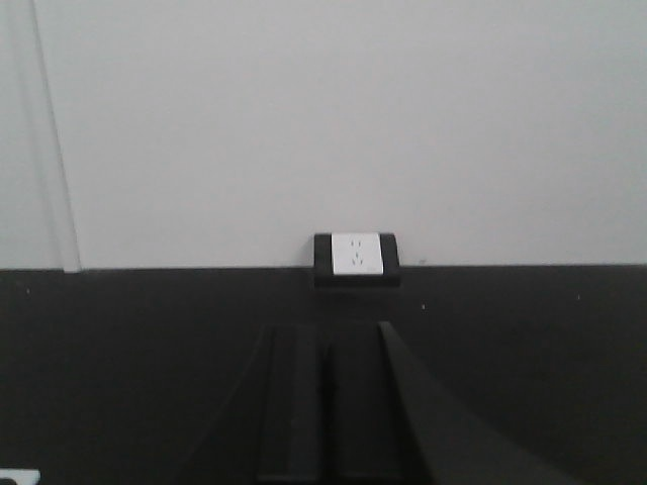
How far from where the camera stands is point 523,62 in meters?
0.813

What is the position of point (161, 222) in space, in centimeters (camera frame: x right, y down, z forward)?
(-28.4, -0.5, 88.7)

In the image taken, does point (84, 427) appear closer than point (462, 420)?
No

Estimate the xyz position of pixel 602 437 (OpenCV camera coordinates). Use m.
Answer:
(0.299, 0.227, 0.538)

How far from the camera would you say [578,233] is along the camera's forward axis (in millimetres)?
923

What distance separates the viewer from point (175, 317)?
2.487 feet

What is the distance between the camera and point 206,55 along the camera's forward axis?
79.1cm

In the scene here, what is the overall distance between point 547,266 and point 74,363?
2.611 ft

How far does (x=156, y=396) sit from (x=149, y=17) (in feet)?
1.815

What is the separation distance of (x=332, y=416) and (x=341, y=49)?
2.548 feet

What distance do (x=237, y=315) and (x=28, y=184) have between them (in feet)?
1.409

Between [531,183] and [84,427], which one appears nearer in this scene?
[84,427]

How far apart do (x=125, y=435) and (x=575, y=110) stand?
81.6cm

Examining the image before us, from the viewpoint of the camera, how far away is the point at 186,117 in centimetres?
82.3

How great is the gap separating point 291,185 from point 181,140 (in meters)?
0.198

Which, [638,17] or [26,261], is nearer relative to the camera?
[638,17]

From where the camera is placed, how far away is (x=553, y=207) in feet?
2.959

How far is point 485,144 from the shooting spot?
0.856 m

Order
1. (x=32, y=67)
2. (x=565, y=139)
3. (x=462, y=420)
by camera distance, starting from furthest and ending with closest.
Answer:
(x=565, y=139)
(x=32, y=67)
(x=462, y=420)

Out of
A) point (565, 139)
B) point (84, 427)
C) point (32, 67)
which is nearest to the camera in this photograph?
point (84, 427)

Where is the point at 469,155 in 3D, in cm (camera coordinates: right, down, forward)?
(25.4, -12.1, 86.1)

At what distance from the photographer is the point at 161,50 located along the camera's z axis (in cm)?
78.6

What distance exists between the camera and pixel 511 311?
77.8 centimetres
